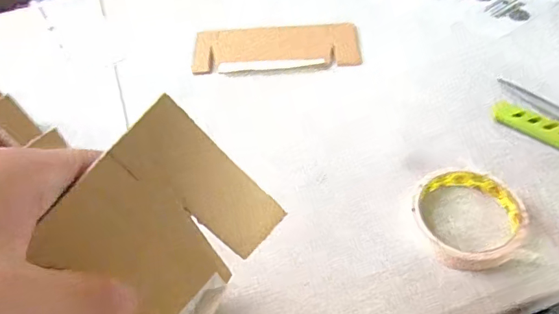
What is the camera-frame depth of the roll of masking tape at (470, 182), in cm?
37.6
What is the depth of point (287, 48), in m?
0.542
